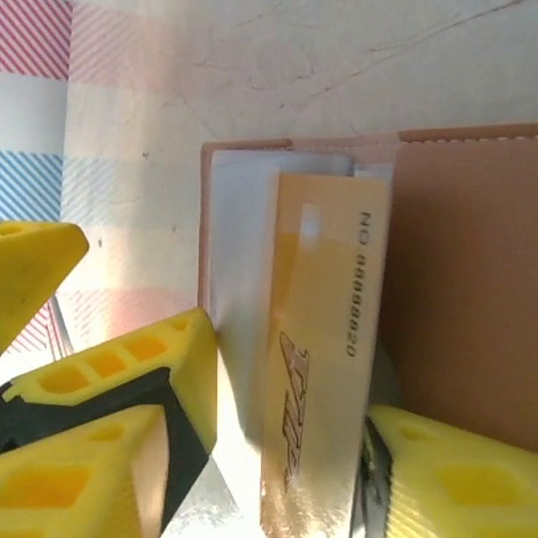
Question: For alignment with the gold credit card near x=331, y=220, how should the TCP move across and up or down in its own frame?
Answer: Right: 1.2 centimeters, then up: 3.6 centimeters.

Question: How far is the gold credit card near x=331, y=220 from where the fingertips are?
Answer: 4.0 centimeters.

